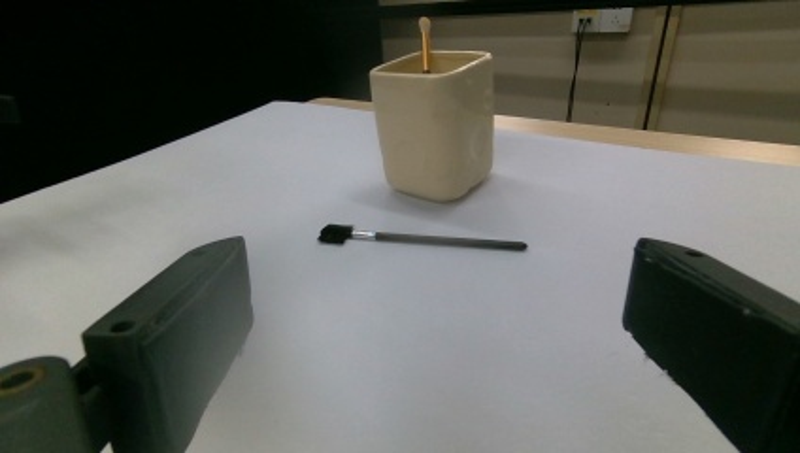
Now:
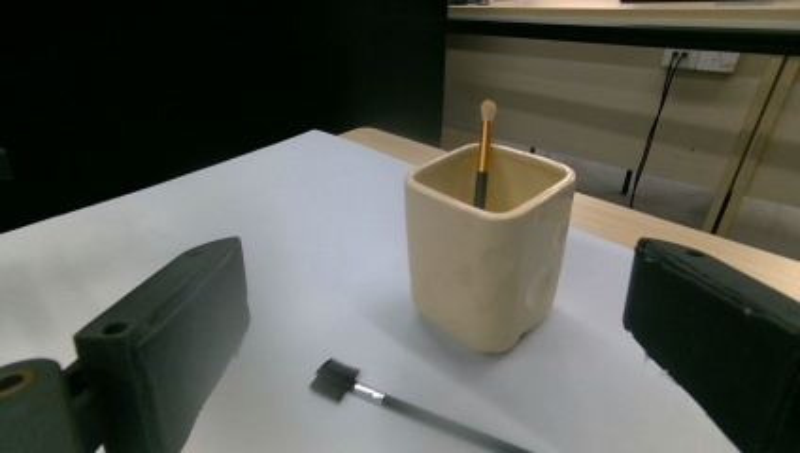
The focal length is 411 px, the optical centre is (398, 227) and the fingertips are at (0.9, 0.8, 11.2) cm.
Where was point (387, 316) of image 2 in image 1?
[368, 197]
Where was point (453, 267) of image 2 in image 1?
[413, 129]
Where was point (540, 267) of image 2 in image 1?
[477, 123]
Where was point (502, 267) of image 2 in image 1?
[448, 117]
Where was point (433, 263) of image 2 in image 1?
[398, 134]
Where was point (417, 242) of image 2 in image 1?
[385, 120]
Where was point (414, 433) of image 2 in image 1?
[403, 250]
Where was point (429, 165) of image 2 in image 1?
[387, 65]
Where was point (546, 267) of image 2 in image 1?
[481, 124]
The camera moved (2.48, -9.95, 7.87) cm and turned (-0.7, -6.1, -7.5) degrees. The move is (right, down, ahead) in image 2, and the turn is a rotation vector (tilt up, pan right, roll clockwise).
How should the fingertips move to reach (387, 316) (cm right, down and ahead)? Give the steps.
Same point in image 1: (368, 197)
Lens distortion: small
Corrected for the turn = (368, 197) rotated by (0.7, 6.1, 7.5) degrees = (416, 191)
Parallax in y = 191 - 316 = -125 px
Pixels from centre = 191 - 227 = -36 px
Depth = (focal length × move down - pixels from centre × move ahead) / parallax = (411 × (-9.95) - (-36) × 7.87) / (-125) = (-4089.45 - (-283.32)) / (-125) = -3806.13 / (-125) = 30.4 cm
Right of the camera = (x - centre x) × depth / focal length = (387 - 398) × 30.4 / 411 = -0.8 cm
Down from the camera = (y - centre y) × depth / focal length = (316 - 227) × 30.4 / 411 = 6.6 cm
Offset = (right, down, depth) - fingertips = (-0.8, 6.6, 30.4) - (0.9, 0.8, 11.2) = (-1.7, 5.8, 19.2) cm
Between the fingers? no
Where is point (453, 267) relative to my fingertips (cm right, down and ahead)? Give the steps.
Same point in image 1: (413, 129)
Lens distortion: small
Corrected for the turn = (413, 129) rotated by (0.7, 6.1, 7.5) degrees = (470, 128)
Parallax in y = 128 - 267 = -139 px
Pixels from centre = 128 - 227 = -99 px
Depth = (focal length × move down - pixels from centre × move ahead) / parallax = (411 × (-9.95) - (-99) × 7.87) / (-139) = (-4089.45 - (-779.13)) / (-139) = -3310.32 / (-139) = 23.8 cm
Right of the camera = (x - centre x) × depth / focal length = (453 - 398) × 23.8 / 411 = 3.2 cm
Down from the camera = (y - centre y) × depth / focal length = (267 - 227) × 23.8 / 411 = 2.3 cm
Offset = (right, down, depth) - fingertips = (3.2, 2.3, 23.8) - (0.9, 0.8, 11.2) = (2.3, 1.5, 12.6) cm
Between the fingers? no
